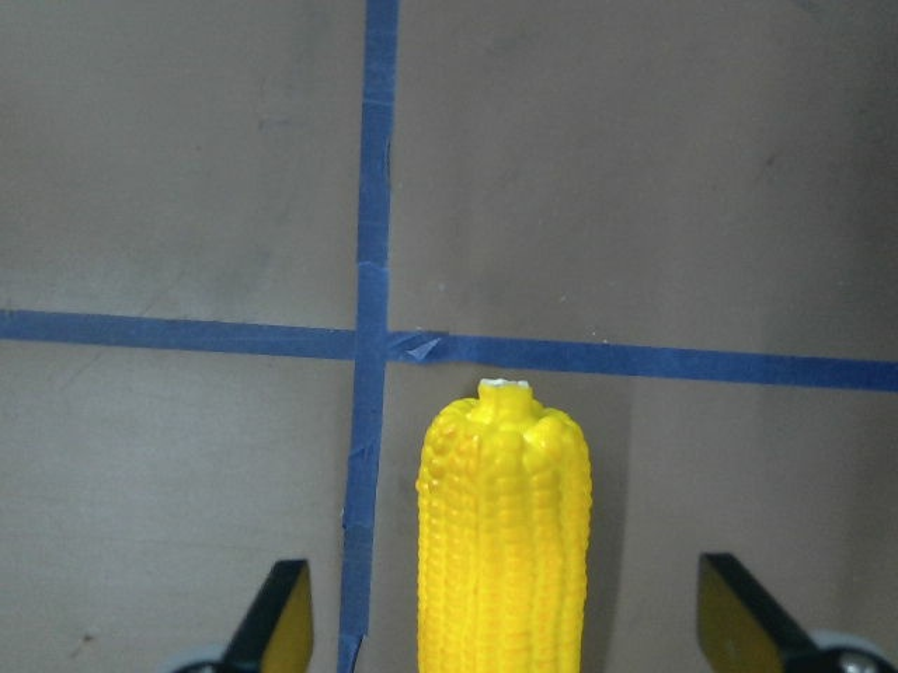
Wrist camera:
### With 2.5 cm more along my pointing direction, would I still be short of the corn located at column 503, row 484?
no

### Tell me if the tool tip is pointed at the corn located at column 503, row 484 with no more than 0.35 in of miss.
no

